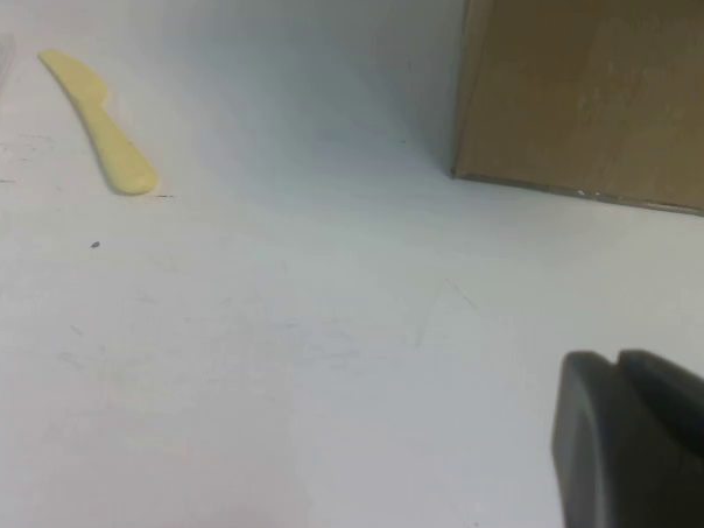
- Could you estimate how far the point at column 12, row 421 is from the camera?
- 251 mm
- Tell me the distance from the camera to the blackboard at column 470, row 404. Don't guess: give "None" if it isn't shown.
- None
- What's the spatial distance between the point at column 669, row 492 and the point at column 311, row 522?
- 176 mm
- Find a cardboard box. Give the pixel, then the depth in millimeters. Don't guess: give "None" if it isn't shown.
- column 595, row 85, 331 mm
